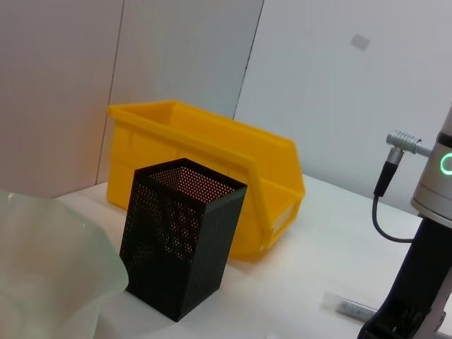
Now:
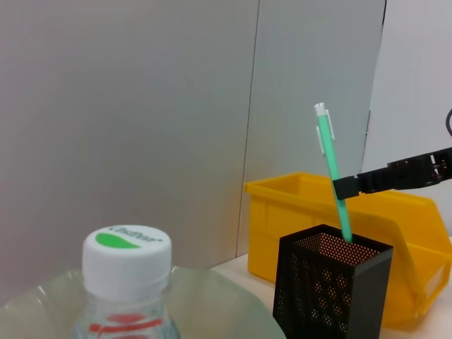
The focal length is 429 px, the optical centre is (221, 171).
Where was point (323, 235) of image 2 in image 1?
[184, 169]
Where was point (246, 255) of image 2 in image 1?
[106, 183]
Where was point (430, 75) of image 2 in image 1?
[311, 17]
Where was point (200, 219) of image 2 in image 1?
[53, 141]
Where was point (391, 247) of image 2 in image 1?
[245, 186]
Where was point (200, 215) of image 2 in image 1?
[54, 136]
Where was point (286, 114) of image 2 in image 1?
[164, 35]
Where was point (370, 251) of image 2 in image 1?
[226, 188]
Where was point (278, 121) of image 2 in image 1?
[154, 41]
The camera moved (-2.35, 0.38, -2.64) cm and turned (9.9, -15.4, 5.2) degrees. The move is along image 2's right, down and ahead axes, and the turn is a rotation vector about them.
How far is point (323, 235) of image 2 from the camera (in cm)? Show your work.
Match in image 1: (184, 169)
Lens distortion: small
Corrected for the turn = (184, 169) rotated by (-9.9, 15.4, -5.2) degrees = (304, 243)
Shift in x = 304 − 323 = -19 px
Pixels from centre = 304 − 221 = 83 px
Depth = (focal length × move right − pixels from centre × move ahead) ÷ shift = (429 × (-2.35) − 83 × (-2.64)) ÷ (-19) = (-1008.15 − (-219.12)) ÷ (-19) = -789.03 ÷ (-19) = 41.5 cm
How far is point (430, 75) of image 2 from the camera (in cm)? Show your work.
Match in image 1: (311, 17)
Lens distortion: small
Corrected for the turn = (311, 17) rotated by (-9.9, 15.4, -5.2) degrees = (422, 74)
Shift in x = 422 − 430 = -8 px, too small to triangulate
Estimated depth ≈ 80.2 cm
